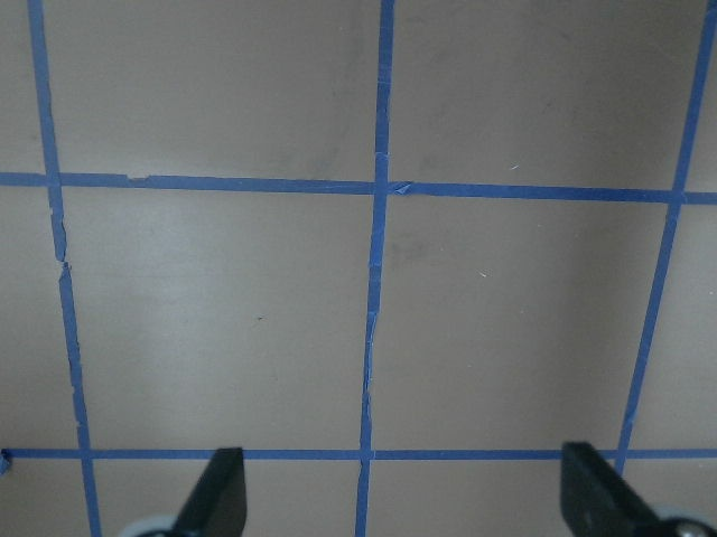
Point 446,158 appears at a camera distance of 39.3cm.
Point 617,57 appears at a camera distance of 37.8cm.
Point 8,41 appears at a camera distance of 35.5cm.
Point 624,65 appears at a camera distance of 38.0cm.
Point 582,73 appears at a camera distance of 38.0cm.
